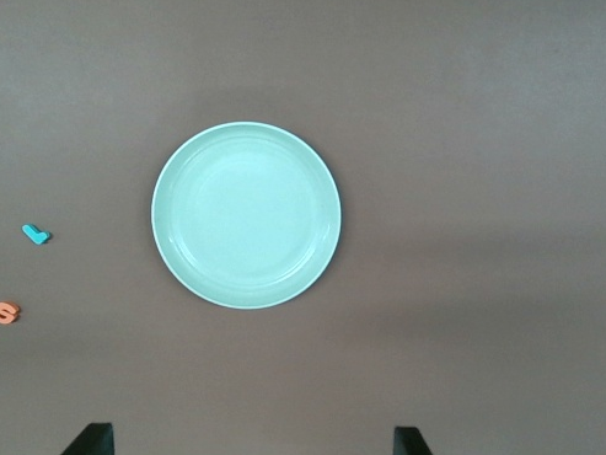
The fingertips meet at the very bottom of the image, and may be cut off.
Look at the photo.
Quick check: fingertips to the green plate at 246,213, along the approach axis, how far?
36.5 centimetres
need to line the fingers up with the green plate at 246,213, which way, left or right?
left
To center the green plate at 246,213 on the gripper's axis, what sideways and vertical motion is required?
left 3.3 centimetres; up 7.3 centimetres
